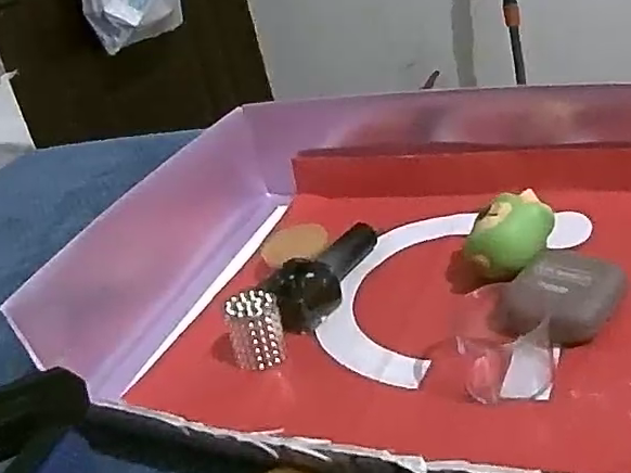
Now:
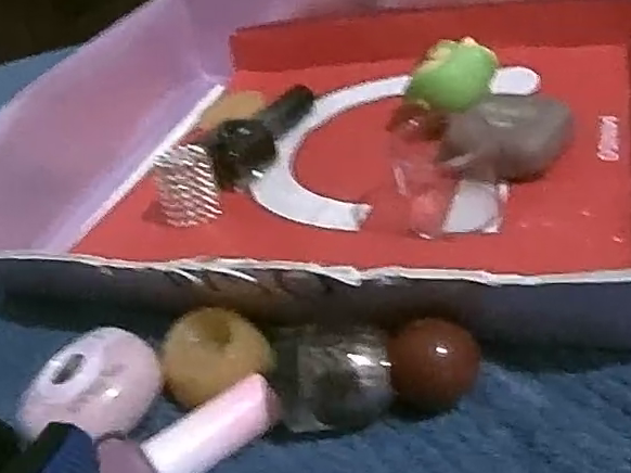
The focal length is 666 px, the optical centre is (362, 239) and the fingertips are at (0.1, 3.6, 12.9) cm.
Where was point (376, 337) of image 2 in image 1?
out of view
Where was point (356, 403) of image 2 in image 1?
out of view
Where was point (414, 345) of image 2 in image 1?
out of view
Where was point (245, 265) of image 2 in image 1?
[321, 446]
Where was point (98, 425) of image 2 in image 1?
out of view
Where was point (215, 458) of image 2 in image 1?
out of view
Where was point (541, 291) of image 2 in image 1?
out of view
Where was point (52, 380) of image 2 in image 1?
out of view
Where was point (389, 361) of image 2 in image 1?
out of view
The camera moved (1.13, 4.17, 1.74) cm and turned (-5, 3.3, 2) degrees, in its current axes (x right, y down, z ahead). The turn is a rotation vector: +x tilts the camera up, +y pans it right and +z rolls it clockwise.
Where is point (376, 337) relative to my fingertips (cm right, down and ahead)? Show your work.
Same point in image 1: out of view, so can't triangulate
Estimated depth ≈ 18.5 cm
Right of the camera = (x - centre x) * depth / focal length = (376 - 362) * 18.5 / 666 = 0.4 cm
Down from the camera = (y - centre y) * depth / focal length = (337 - 239) * 18.5 / 666 = 2.7 cm
From the fingertips = (right, down, depth) - fingertips = (0.4, 2.7, 18.5) - (0.1, 3.6, 12.9) = (0.3, -0.9, 5.6) cm
Between the fingers? no
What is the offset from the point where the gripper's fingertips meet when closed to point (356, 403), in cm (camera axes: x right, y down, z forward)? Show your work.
Same point in image 1: out of view, so can't triangulate
Estimated depth ≈ 18.0 cm
Right of the camera = (x - centre x) * depth / focal length = (356 - 362) * 18.0 / 666 = -0.2 cm
Down from the camera = (y - centre y) * depth / focal length = (403 - 239) * 18.0 / 666 = 4.4 cm
From the fingertips = (right, down, depth) - fingertips = (-0.2, 4.4, 18.0) - (0.1, 3.6, 12.9) = (-0.3, 0.8, 5.1) cm
Between the fingers? no
